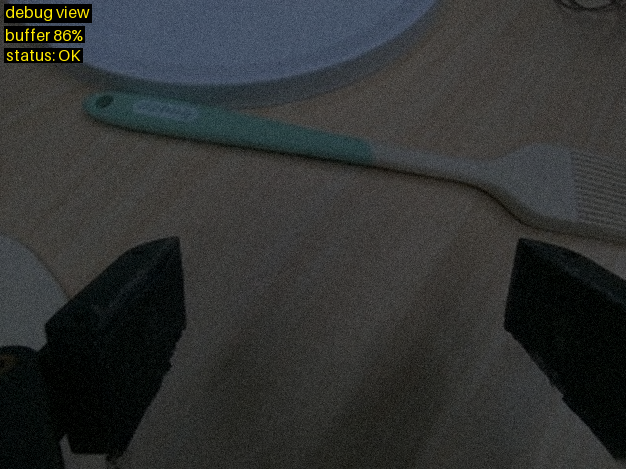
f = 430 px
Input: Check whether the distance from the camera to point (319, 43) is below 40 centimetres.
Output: yes
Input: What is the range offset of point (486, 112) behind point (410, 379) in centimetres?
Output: 4.6 centimetres
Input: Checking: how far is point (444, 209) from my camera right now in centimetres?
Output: 14.5 centimetres
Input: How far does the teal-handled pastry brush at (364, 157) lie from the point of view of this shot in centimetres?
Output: 14.7 centimetres
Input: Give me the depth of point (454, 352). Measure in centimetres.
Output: 12.3 centimetres
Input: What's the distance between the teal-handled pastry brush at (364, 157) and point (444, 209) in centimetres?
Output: 3.3 centimetres
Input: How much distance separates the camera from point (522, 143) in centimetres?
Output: 15.9 centimetres
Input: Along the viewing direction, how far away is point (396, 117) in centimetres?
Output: 16.3 centimetres
